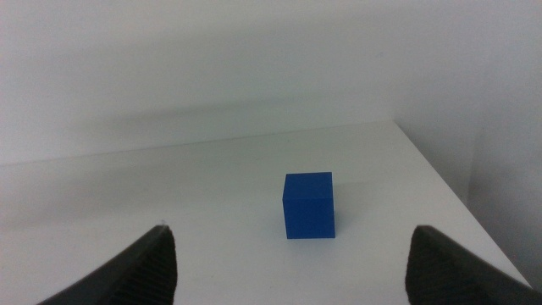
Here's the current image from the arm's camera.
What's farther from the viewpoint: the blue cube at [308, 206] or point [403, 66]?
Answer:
point [403, 66]
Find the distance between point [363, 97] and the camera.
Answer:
24.3 in
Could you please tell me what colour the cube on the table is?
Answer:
Dark blue
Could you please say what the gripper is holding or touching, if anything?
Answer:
Nothing
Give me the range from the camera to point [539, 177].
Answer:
19.9 in
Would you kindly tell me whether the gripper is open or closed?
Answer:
Open
